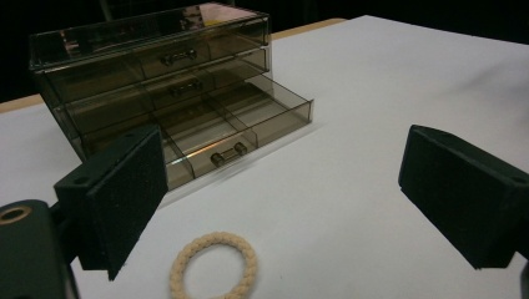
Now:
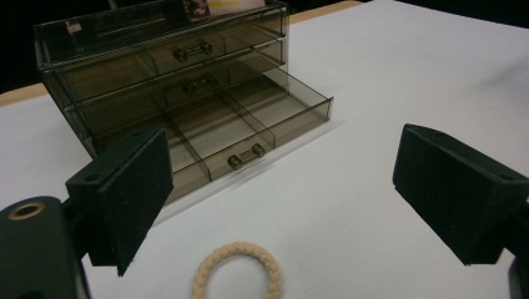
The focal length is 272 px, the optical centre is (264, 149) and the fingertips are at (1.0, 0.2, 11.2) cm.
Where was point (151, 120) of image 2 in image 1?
[139, 122]
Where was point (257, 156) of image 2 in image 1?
[239, 154]
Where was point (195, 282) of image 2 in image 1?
[173, 269]
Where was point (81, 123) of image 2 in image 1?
[70, 123]
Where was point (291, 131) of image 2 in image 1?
[274, 132]
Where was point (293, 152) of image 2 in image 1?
[276, 151]
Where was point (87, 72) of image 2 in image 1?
[77, 74]
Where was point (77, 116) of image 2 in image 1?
[66, 116]
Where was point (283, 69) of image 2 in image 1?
[267, 76]
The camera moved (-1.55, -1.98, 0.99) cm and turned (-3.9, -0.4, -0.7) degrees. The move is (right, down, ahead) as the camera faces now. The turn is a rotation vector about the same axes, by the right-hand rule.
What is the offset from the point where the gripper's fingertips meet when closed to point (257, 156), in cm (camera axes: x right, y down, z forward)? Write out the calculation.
Same point in image 1: (239, 154)
Lens distortion: small
Corrected for the turn = (239, 154) rotated by (3.9, 0.4, 0.7) degrees = (241, 135)
Disparity in y = 135 - 156 = -21 px
Pixels from centre = 135 - 149 = -14 px
Depth = (focal length * move down - pixels from centre * move ahead) / disparity = (272 * (-1.98) - (-14) * 0.99) / (-21) = (-538.56 - (-13.86)) / (-21) = -524.7 / (-21) = 25.0 cm
Right of the camera = (x - centre x) * depth / focal length = (257 - 264) * 25.0 / 272 = -0.6 cm
Down from the camera = (y - centre y) * depth / focal length = (156 - 149) * 25.0 / 272 = 0.6 cm
Offset = (right, down, depth) - fingertips = (-0.6, 0.6, 25.0) - (1.0, 0.2, 11.2) = (-1.6, 0.4, 13.8) cm
Between the fingers? no
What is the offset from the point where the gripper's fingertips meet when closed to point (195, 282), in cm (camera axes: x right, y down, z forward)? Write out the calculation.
Same point in image 1: (173, 269)
Lens distortion: small
Corrected for the turn = (173, 269) rotated by (3.9, 0.4, 0.7) degrees = (176, 246)
Disparity in y = 246 - 282 = -36 px
Pixels from centre = 246 - 149 = 97 px
Depth = (focal length * move down - pixels from centre * move ahead) / disparity = (272 * (-1.98) - 97 * 0.99) / (-36) = (-538.56 - 96.03) / (-36) = -634.59 / (-36) = 17.6 cm
Right of the camera = (x - centre x) * depth / focal length = (195 - 264) * 17.6 / 272 = -4.5 cm
Down from the camera = (y - centre y) * depth / focal length = (282 - 149) * 17.6 / 272 = 8.6 cm
Offset = (right, down, depth) - fingertips = (-4.5, 8.6, 17.6) - (1.0, 0.2, 11.2) = (-5.5, 8.4, 6.4) cm
Between the fingers? no
